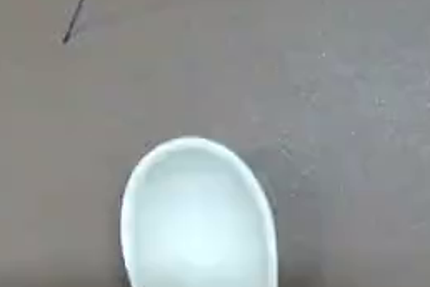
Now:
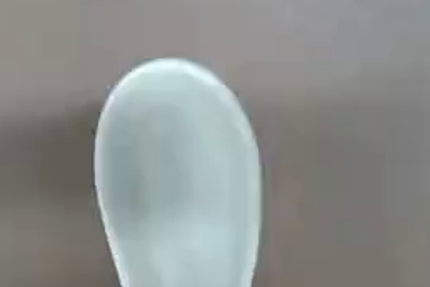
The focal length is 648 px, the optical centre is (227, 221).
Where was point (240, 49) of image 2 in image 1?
[270, 104]
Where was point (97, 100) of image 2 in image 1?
[97, 170]
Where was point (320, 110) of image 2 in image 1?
[371, 174]
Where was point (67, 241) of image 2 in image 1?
out of view
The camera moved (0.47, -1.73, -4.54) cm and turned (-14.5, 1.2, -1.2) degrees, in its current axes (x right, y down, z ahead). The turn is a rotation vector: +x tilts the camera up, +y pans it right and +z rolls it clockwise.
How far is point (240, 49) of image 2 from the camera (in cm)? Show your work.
Same point in image 1: (270, 104)
Lens distortion: small
With the camera's turn undone = (270, 104) rotated by (14.5, -1.2, 1.2) degrees = (264, -76)
Shift in y = -76 - 49 = -125 px
Pixels from centre = -76 - 221 = -297 px
Depth = (focal length * move down - pixels from centre * move ahead) / shift = (648 * (-1.73) - (-297) * (-4.54)) / (-125) = (-1121.04 - 1348.38) / (-125) = -2469.42 / (-125) = 19.8 cm
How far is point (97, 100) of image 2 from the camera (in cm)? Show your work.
Same point in image 1: (97, 170)
Lens distortion: small
With the camera's turn undone = (97, 170) rotated by (14.5, -1.2, 1.2) degrees = (78, -6)
Shift in y = -6 - 100 = -106 px
Pixels from centre = -6 - 221 = -227 px
Depth = (focal length * move down - pixels from centre * move ahead) / shift = (648 * (-1.73) - (-227) * (-4.54)) / (-106) = (-1121.04 - 1030.58) / (-106) = -2151.62 / (-106) = 20.3 cm
